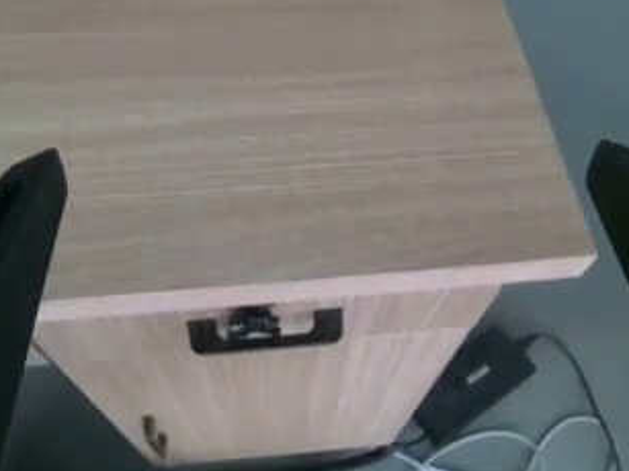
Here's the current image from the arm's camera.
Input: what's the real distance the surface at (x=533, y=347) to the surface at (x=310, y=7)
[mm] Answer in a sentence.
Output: In the real scene, the surface at (x=533, y=347) and the surface at (x=310, y=7) are separated by 860 mm, point to point.
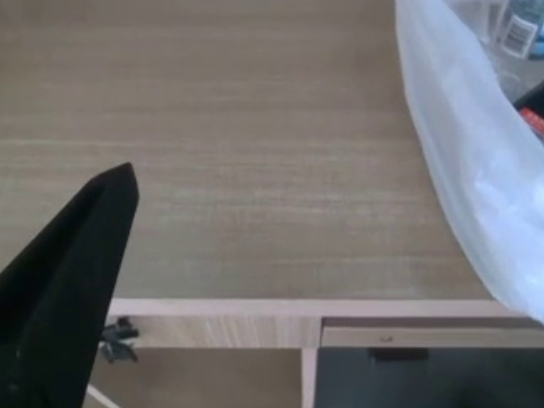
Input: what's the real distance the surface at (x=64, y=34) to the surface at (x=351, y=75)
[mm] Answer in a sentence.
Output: In the real scene, the surface at (x=64, y=34) and the surface at (x=351, y=75) are separated by 260 mm, point to point.
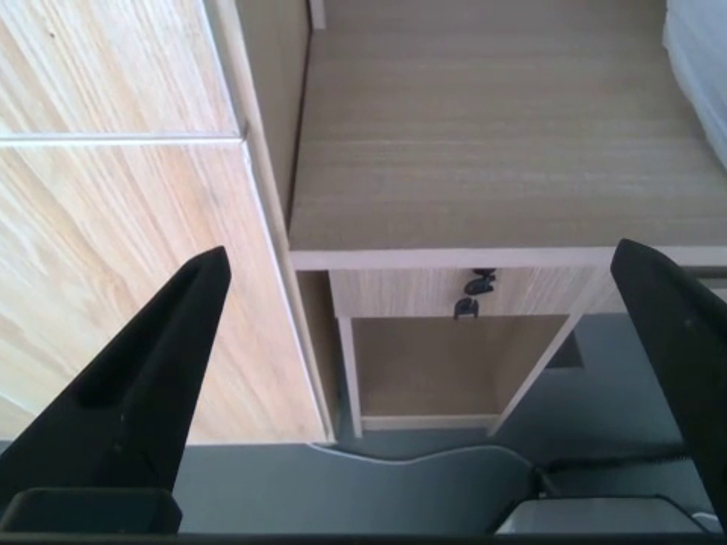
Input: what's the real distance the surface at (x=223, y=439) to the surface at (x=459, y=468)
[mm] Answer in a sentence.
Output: In the real scene, the surface at (x=223, y=439) and the surface at (x=459, y=468) are separated by 472 mm, point to point.
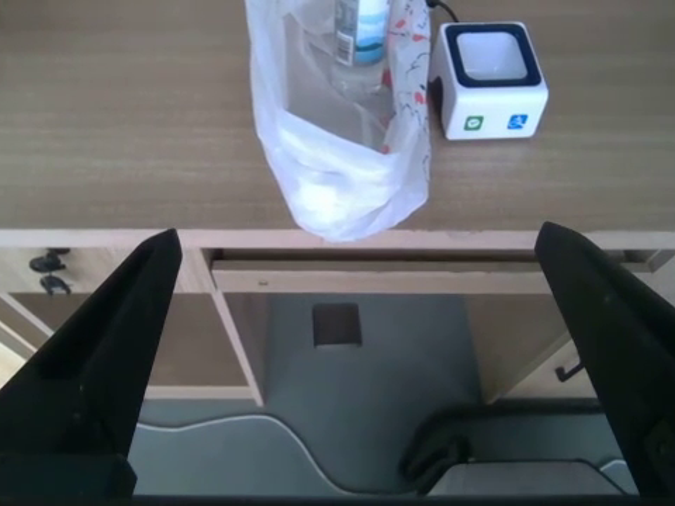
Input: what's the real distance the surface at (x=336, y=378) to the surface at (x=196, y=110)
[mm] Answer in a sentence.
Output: In the real scene, the surface at (x=336, y=378) and the surface at (x=196, y=110) are separated by 736 mm, point to point.
